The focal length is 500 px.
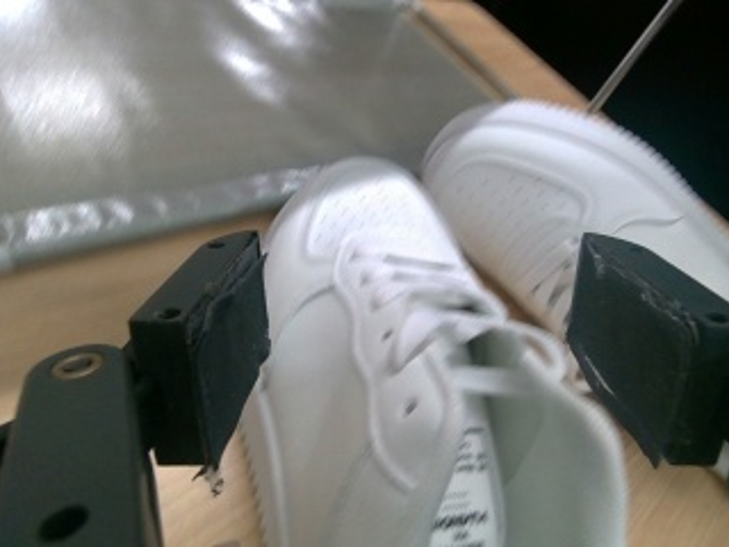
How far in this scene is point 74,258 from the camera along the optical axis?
226 millimetres

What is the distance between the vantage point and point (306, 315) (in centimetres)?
18.2

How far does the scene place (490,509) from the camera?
160 millimetres

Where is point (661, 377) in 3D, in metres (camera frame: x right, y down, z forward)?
(0.047, 0.017, 0.076)

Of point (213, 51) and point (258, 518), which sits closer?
point (258, 518)

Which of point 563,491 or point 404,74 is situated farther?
point 404,74

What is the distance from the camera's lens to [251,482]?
19.1cm

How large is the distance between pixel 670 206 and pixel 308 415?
0.216 meters

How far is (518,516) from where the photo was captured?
16.2 centimetres

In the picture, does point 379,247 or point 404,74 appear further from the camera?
point 404,74

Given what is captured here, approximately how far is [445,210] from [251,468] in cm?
18.0

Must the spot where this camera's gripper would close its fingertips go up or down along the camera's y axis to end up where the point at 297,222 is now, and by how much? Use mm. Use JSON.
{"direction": "up", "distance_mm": 30}

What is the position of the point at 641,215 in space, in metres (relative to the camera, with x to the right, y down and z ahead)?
(0.142, -0.030, 0.245)

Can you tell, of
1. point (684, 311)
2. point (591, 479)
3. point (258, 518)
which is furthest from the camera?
point (258, 518)

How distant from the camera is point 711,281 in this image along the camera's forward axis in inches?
9.44

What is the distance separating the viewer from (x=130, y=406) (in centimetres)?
6.5

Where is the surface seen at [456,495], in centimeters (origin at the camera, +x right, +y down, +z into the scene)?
(3.0, 7.1, 15.7)

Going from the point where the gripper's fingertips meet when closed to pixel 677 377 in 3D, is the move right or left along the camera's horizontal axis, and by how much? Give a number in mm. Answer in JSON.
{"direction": "right", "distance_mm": 32}

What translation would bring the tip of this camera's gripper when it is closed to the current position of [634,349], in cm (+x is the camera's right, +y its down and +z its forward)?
(3.1, 0.6, -3.0)

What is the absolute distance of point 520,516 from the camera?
0.528 ft

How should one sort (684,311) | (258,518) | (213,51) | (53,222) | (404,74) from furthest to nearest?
(404,74)
(213,51)
(53,222)
(258,518)
(684,311)

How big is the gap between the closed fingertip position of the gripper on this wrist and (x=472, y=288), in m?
0.073

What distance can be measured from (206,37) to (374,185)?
225mm

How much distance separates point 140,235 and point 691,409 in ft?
0.776

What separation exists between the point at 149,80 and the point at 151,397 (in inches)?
11.90

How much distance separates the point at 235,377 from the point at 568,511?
0.108 m

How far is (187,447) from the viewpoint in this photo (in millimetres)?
78
